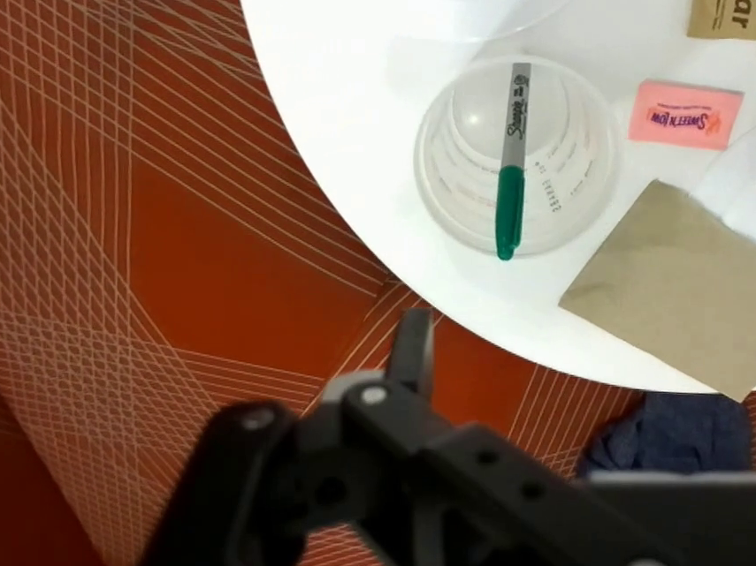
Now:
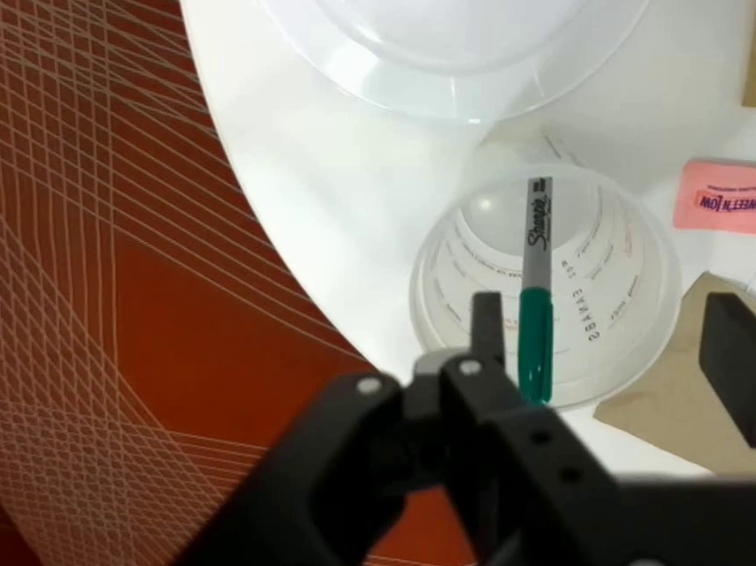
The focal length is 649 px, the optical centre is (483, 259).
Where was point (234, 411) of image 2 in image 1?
[236, 331]
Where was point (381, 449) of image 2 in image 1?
on the gripper
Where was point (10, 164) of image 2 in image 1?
[37, 90]
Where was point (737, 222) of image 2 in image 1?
[681, 136]
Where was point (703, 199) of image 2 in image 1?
[653, 115]
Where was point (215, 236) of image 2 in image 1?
[225, 164]
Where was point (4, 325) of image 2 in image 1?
[25, 242]
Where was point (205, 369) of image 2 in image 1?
[211, 290]
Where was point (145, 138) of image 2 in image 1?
[164, 70]
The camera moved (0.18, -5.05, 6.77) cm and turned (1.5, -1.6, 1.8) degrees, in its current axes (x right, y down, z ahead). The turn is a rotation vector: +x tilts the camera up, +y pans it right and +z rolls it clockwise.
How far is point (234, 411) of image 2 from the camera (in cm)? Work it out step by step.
In image 1: (236, 331)
Lens distortion: small
Without the rotation = (236, 331) rotated by (-1.5, 1.6, -1.8) degrees = (258, 355)
Shift in y = 355 - 411 = -56 px
Pixels from centre = 355 - 259 = 96 px
Depth = (focal length × move down - pixels from centre × move ahead) / shift = (649 × (-5.05) - 96 × 6.77) / (-56) = (-3277.45 - 649.92) / (-56) = -3927.37 / (-56) = 70.1 cm
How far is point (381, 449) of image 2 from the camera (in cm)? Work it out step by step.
In image 1: it moves with the camera, so can't triangulate
Depth ≈ 11.1 cm
